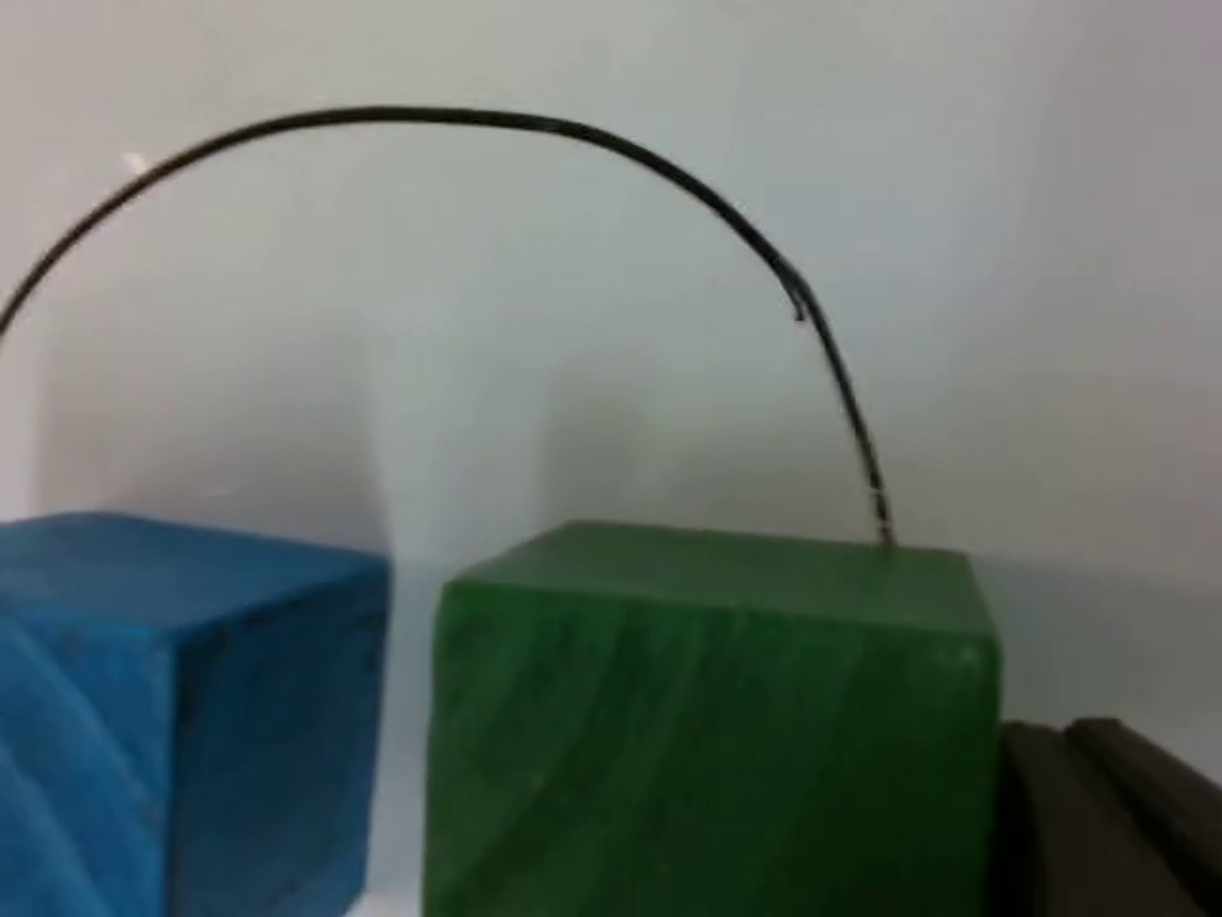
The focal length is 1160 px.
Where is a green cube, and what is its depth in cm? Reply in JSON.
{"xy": [707, 726], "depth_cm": 10.0}
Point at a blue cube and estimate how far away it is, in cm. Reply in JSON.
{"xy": [182, 709], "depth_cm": 11.5}
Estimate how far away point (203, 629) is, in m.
0.118
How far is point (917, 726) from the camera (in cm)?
9.6
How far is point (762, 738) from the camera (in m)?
0.099
